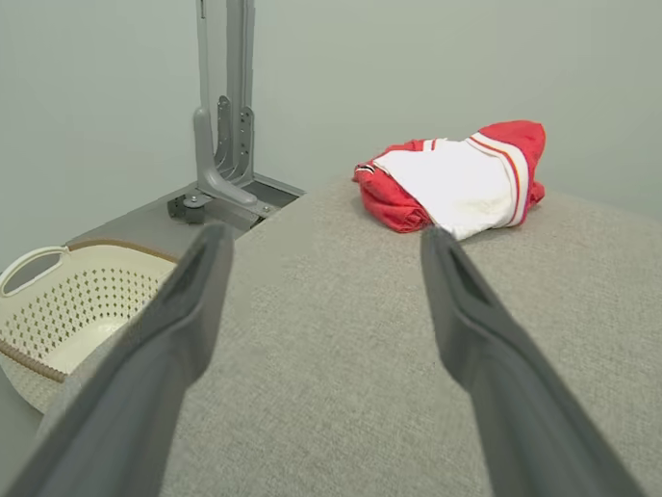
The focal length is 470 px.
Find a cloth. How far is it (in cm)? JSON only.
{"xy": [450, 184], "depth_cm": 40.7}
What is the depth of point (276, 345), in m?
0.29
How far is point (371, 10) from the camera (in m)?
0.85
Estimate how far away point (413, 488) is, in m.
0.22
